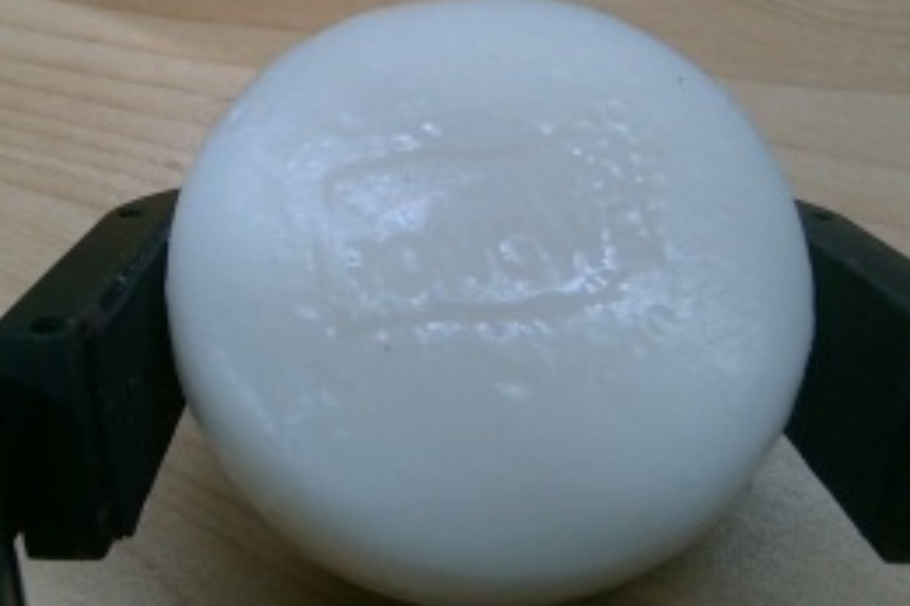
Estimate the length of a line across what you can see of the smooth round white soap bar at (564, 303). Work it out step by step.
Real span ≈ 6.4 cm
Opposite edges: (169, 303), (810, 303)
Apparent span = 810 − 169 = 641 px
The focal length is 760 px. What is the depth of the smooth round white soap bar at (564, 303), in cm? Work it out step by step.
Depth = focal length × real span ÷ apparent span = 760 × 6.4 ÷ 641 = 7.6 cm
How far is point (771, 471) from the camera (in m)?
0.105
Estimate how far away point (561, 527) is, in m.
0.064
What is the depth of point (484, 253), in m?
0.071
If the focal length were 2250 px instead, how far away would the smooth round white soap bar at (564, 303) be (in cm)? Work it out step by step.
Depth = focal length × real span ÷ apparent span = 2250 × 6.4 ÷ 641 = 22.5 cm
